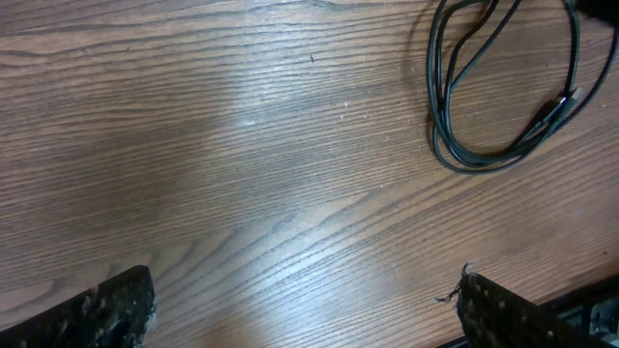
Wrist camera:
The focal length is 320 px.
The distance between the lens and pixel [403, 318] is 32.9 centimeters.
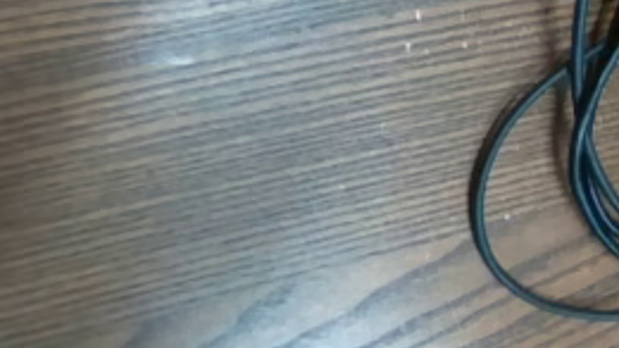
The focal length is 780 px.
The distance between the lens and pixel [129, 220] is 24.9 centimeters.
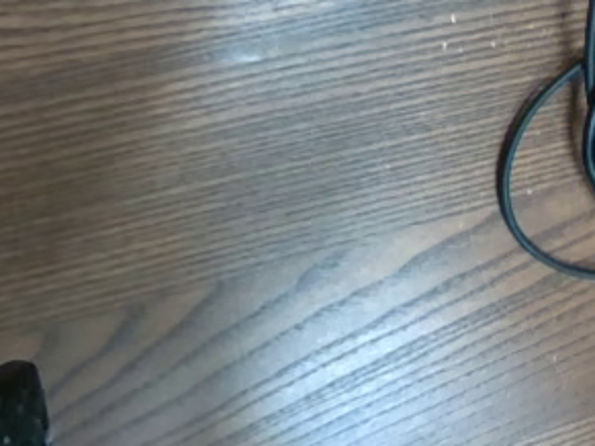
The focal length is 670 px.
The distance between the lens and pixel [103, 326] is 26.5 centimeters.
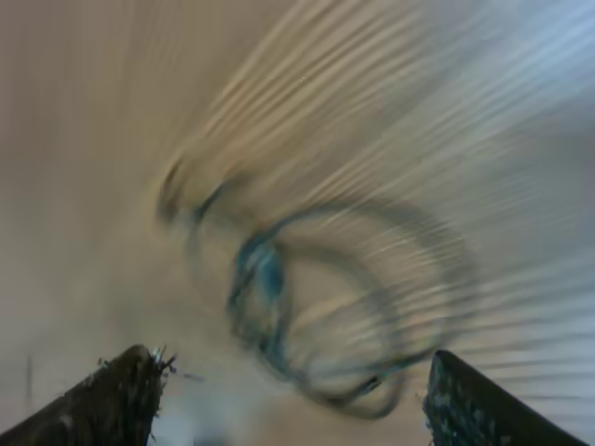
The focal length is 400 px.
The distance between the lens and pixel [417, 292] is 22.6 centimeters.
